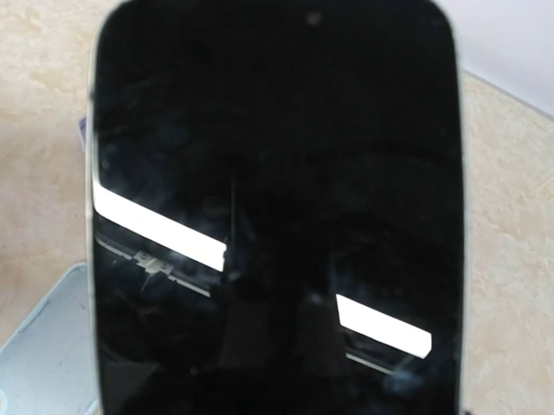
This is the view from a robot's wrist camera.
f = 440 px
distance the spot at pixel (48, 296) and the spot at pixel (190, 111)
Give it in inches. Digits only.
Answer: 10.8
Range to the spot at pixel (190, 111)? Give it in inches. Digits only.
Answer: 3.1
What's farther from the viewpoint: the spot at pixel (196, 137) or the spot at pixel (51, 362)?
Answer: spot at pixel (51, 362)
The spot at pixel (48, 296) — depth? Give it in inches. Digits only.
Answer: 11.6
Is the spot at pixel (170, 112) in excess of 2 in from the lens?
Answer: Yep.
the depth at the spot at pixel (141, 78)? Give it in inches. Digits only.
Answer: 3.1
